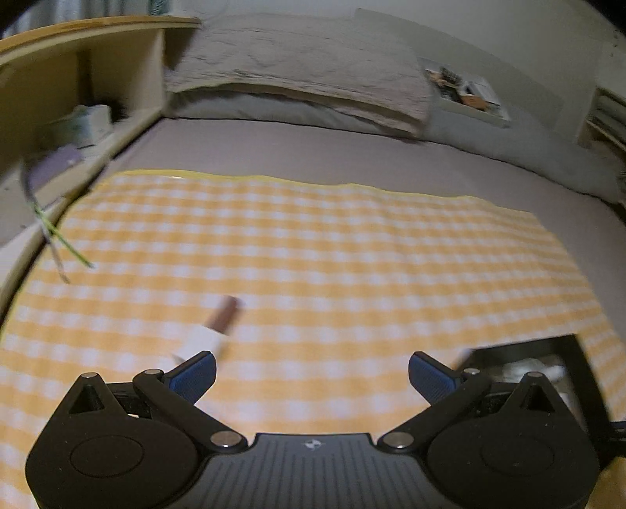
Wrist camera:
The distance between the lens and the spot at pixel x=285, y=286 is 32.6 cm.
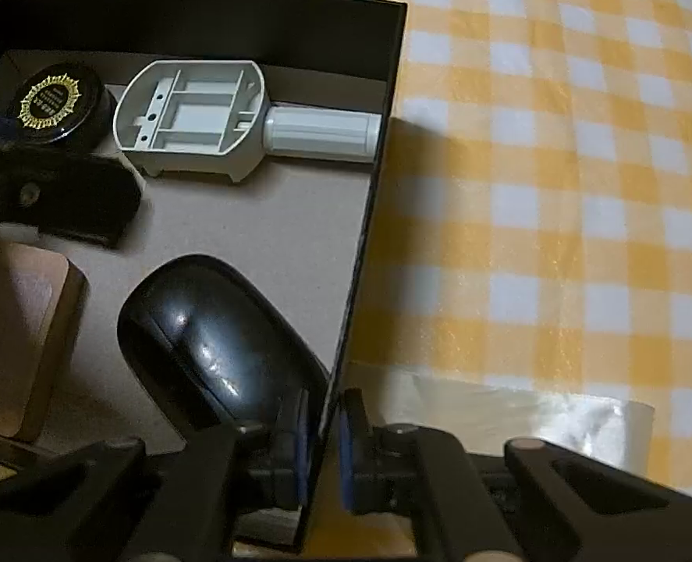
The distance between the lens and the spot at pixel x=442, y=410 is 20.1 cm.
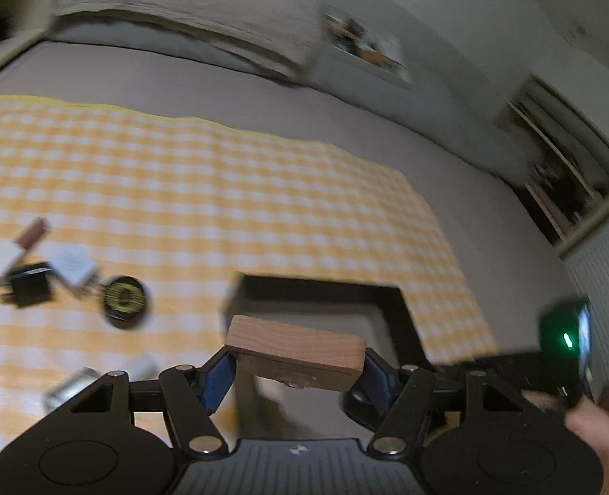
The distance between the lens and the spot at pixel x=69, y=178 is 30.6 cm.
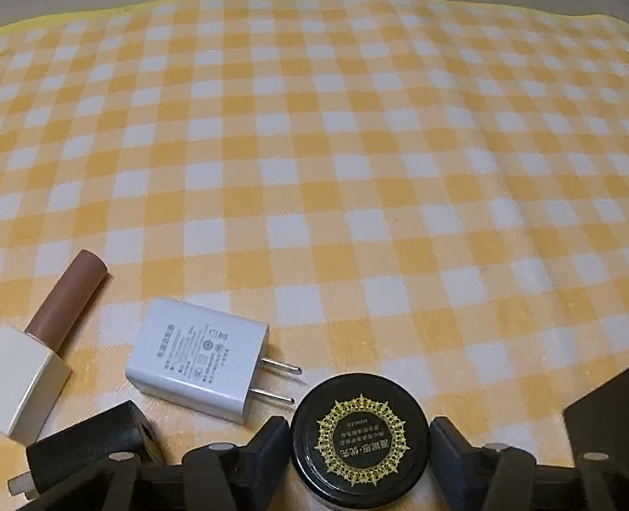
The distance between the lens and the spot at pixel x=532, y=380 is 17.8 cm.
